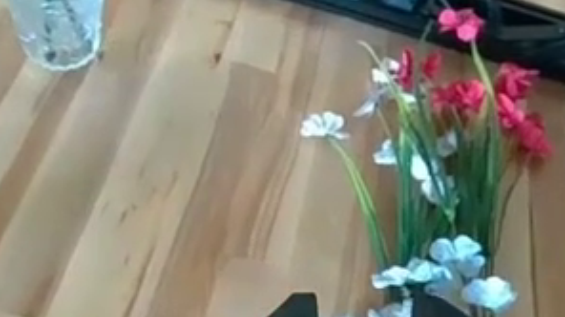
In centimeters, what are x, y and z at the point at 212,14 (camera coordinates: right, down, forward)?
(-5.8, -12.0, 53.7)

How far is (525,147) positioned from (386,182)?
0.422 feet

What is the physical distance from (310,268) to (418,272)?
0.07m

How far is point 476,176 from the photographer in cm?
45.7

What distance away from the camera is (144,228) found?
0.41 m

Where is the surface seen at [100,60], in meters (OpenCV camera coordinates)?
(-0.138, -0.073, 0.486)

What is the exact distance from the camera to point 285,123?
0.48 metres

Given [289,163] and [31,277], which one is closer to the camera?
[31,277]

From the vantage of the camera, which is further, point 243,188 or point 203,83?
point 203,83

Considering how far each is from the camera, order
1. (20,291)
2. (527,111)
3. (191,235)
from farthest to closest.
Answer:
(527,111)
(191,235)
(20,291)

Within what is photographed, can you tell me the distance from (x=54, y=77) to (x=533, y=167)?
1.254 feet

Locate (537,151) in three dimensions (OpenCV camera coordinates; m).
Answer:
(0.209, -0.005, 0.499)

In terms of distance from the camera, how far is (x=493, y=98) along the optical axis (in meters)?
0.47

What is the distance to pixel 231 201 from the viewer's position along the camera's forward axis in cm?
43.3

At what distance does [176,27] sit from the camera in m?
0.52

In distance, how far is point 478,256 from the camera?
0.42 metres

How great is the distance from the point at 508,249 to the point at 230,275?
21.0 cm

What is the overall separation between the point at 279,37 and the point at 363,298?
24.0 cm

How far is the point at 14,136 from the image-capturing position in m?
0.43

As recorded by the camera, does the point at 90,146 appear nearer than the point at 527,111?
Yes

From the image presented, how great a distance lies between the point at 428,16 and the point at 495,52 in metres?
0.07

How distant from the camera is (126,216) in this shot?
0.41 metres

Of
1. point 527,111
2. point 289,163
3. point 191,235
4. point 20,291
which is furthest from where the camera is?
point 527,111
